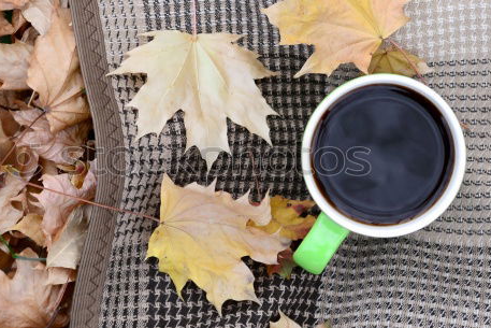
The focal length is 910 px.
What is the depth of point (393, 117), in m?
0.49
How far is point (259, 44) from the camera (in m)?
0.53
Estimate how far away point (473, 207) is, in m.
0.52
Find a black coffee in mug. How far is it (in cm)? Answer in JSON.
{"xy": [383, 154], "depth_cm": 49.4}
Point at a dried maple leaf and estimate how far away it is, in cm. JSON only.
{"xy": [198, 88], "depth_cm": 51.1}
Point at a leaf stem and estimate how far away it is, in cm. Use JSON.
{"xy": [96, 203], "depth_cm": 54.1}
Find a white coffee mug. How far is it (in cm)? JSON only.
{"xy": [343, 223], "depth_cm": 46.4}
